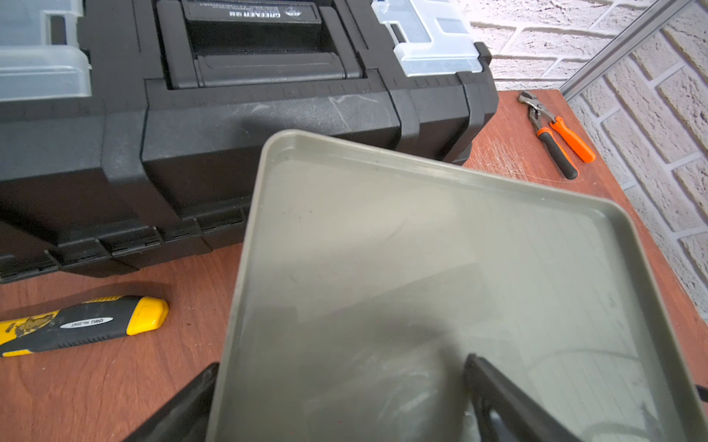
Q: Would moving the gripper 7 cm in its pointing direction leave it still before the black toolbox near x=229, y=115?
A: Yes
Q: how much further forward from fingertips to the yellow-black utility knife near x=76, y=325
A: 9.6 cm
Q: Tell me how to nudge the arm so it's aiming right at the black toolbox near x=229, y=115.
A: Left: 6.9 cm, up: 7.8 cm
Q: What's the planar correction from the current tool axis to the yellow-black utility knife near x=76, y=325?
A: Left: 24.1 cm, down: 8.2 cm
